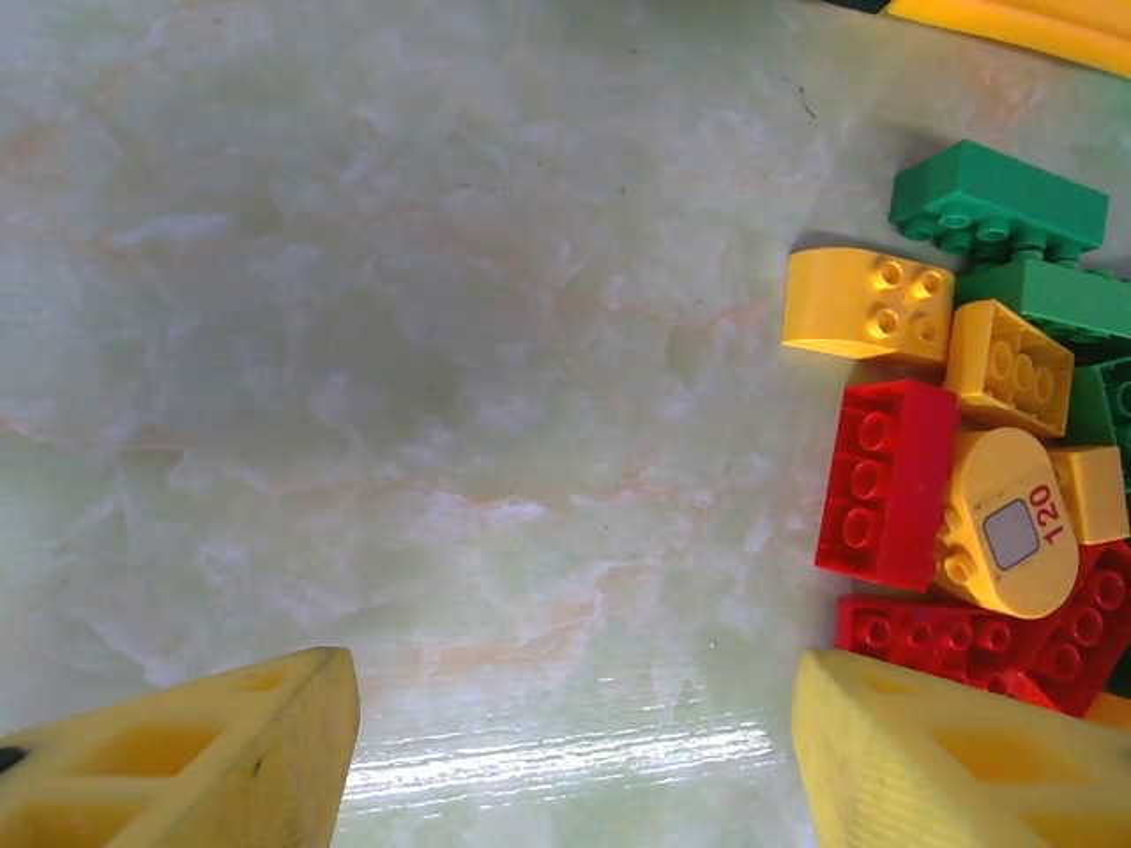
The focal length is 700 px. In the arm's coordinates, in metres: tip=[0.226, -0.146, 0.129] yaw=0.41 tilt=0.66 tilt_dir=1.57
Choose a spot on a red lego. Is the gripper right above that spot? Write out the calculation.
Red lego: pixel (896, 428)
Where the gripper would land: (462, 554)
Gap right in the image ≈ 0.130 m
Gap up in the image ≈ 0.040 m
Image right, in the arm's axes = (cos(yaw), sin(yaw)) = (cos(0.41), sin(0.41)) = (0.917, 0.399)
Image up, in the arm's axes = (-sin(yaw), cos(yaw)) = (-0.399, 0.917)
Move = gap right × image right + gap up × image up = 0.130 × (0.917, 0.399) + 0.040 × (-0.399, 0.917) = (0.103, 0.089) m
Goal = tip + move = (0.226, -0.146) + (0.103, 0.089) = (0.329, -0.057) m
Distance to move = √(0.103² + 0.089²) = 0.136 m
Lined up (within 0.02 m)? 0.136 ≥ 0.02, so no
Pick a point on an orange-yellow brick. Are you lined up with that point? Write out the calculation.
Orange-yellow brick: pixel (857, 304)
Where the gripper would land: (462, 554)
Gap right in the image ≈ 0.123 m
Gap up in the image ≈ 0.080 m
Image right, in the arm's axes = (cos(yaw), sin(yaw)) = (cos(0.41), sin(0.41)) = (0.917, 0.399)
Image up, in the arm's axes = (-sin(yaw), cos(yaw)) = (-0.399, 0.917)
Move = gap right × image right + gap up × image up = 0.123 × (0.917, 0.399) + 0.080 × (-0.399, 0.917) = (0.081, 0.122) m
Goal = tip + move = (0.226, -0.146) + (0.081, 0.122) = (0.307, -0.024) m
Distance to move = √(0.081² + 0.122²) = 0.146 m
Lined up (within 0.02 m)? 0.146 ≥ 0.02, so no
